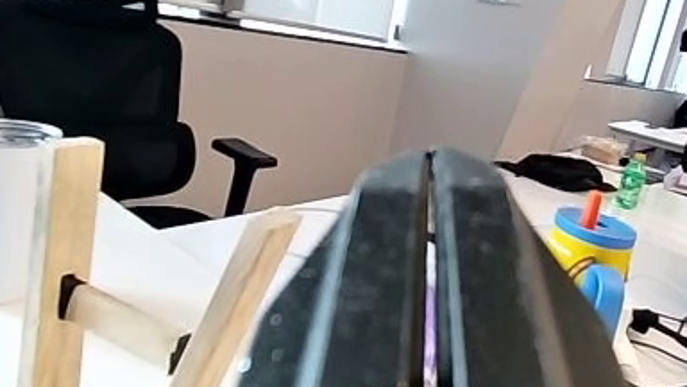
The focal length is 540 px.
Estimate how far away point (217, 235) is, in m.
0.793
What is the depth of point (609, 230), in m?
0.536
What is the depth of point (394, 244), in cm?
6.7
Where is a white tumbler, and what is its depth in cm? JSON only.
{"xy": [0, 156], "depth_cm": 49.8}
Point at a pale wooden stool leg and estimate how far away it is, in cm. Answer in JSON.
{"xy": [267, 237], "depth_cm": 23.0}
